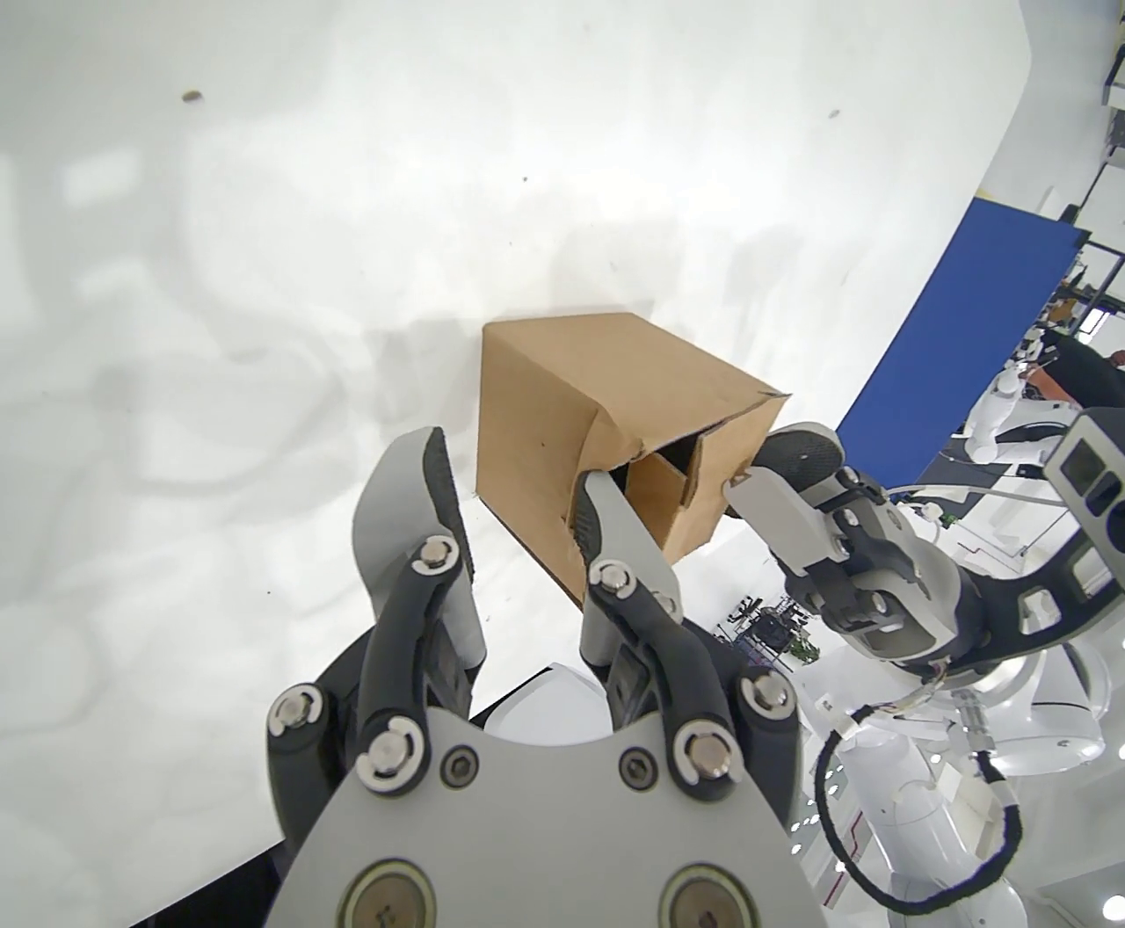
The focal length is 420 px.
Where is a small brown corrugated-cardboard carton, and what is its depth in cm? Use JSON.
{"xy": [576, 395], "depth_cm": 13.0}
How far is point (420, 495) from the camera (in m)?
0.100
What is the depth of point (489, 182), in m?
0.120
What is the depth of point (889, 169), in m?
0.271
